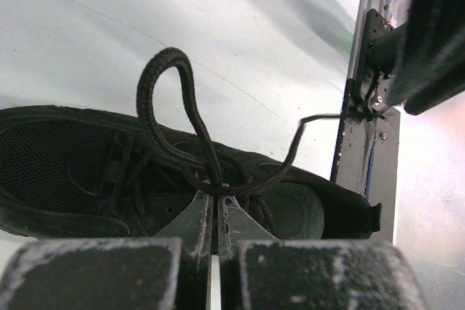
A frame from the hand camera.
Q: How far to go forward till I'm level with the shoe located at (x=42, y=168)? (in millimetres) A rough figure will do. Leave out the unit.
A: 9
